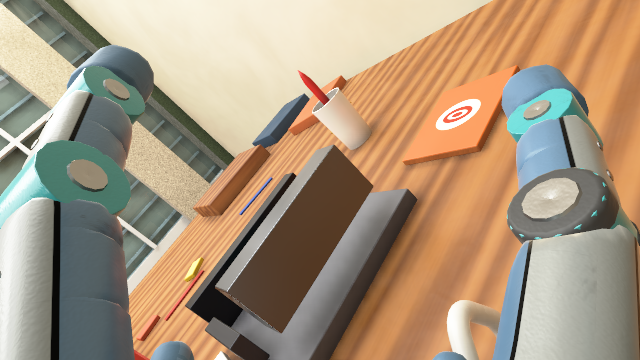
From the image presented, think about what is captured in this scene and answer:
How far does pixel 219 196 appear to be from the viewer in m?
1.18

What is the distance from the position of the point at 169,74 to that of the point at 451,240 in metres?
2.02

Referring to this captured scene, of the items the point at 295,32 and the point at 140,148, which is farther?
the point at 140,148

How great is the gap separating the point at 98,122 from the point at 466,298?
0.34 meters

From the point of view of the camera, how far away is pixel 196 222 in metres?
1.37

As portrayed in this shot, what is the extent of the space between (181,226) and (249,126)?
2.751 ft

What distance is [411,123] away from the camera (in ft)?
2.24

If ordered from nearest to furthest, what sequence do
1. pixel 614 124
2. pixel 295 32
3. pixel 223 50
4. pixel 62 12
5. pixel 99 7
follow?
1. pixel 614 124
2. pixel 295 32
3. pixel 223 50
4. pixel 99 7
5. pixel 62 12

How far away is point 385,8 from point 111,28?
5.359 ft

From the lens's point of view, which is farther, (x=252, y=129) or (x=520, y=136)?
(x=252, y=129)

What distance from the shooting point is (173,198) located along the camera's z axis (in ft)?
7.63

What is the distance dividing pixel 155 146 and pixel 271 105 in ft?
3.08

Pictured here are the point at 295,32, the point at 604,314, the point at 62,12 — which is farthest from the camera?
the point at 62,12

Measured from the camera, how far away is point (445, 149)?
520 millimetres

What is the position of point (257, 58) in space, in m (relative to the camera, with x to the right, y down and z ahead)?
(-0.245, -0.476, 1.538)

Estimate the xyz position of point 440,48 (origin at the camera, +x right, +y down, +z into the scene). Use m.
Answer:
(0.260, -0.284, 0.847)

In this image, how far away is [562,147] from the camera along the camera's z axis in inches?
2.72

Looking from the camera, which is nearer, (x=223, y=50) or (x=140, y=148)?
(x=223, y=50)

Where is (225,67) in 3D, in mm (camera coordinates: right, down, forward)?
(-414, -493, 1720)

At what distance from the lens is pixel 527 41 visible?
1.947 feet

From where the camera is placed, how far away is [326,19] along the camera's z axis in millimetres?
1189

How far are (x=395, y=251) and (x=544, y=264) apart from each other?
1.373 ft

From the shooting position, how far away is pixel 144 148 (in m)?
2.27
